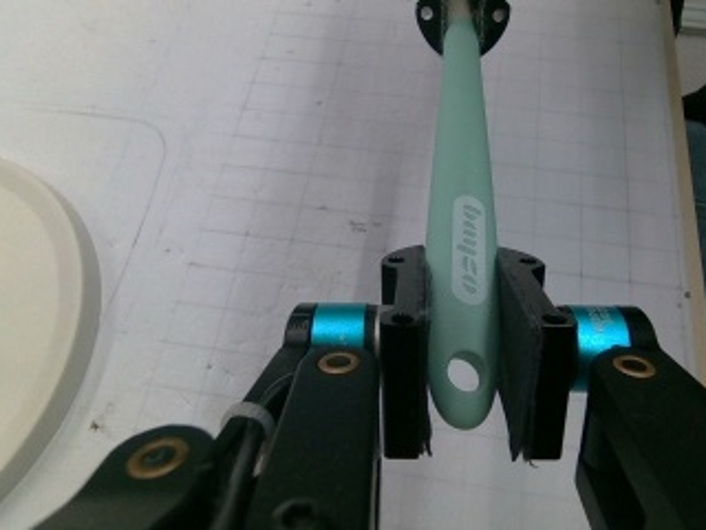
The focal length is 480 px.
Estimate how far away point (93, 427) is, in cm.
20.6
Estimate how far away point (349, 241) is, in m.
0.239
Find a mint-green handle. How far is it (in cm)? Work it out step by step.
Location: (462, 226)
Endpoints: (428, 221), (492, 220)
Size in pixels = sqrt((492 - 428)^2 + (221 - 220)^2) = 64 px
True size: about 1.6 cm
Depth = focal length * true size / size in pixels = 480 * 1.6 / 64 = 12.0 cm
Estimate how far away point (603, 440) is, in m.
0.071
